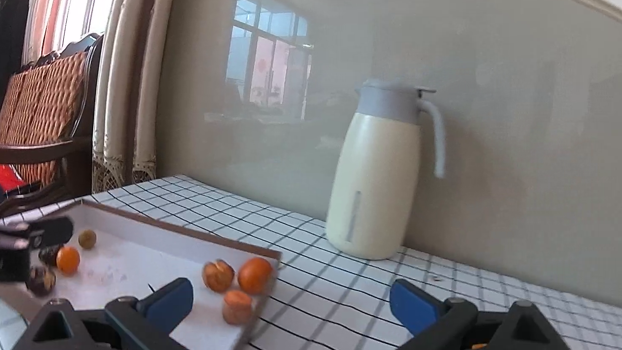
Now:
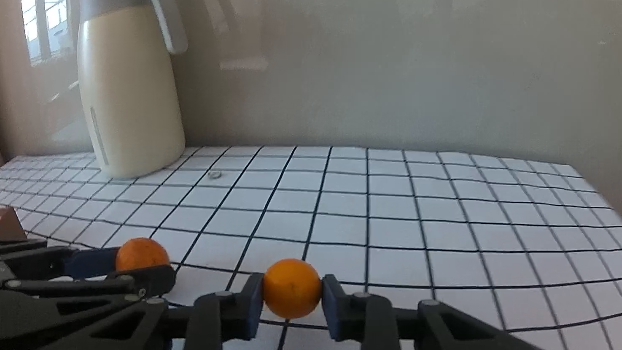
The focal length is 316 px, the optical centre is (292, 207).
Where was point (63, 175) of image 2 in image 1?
[272, 225]
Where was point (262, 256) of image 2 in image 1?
hidden
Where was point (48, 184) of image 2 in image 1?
[259, 229]
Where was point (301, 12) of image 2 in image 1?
[512, 173]
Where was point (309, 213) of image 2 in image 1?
hidden
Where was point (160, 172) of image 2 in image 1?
[386, 262]
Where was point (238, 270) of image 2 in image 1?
out of view
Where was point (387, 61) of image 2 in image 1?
[551, 224]
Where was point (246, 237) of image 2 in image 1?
hidden
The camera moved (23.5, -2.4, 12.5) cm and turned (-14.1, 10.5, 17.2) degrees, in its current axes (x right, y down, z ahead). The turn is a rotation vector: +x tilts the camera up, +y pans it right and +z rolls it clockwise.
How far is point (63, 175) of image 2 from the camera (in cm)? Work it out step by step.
Same point in image 1: (272, 225)
Lens distortion: too large to triangulate
Depth by eye ≈ 41.7 cm
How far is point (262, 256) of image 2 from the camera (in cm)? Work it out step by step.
Same point in image 1: hidden, so can't triangulate
Depth by eye ≈ 24.1 cm
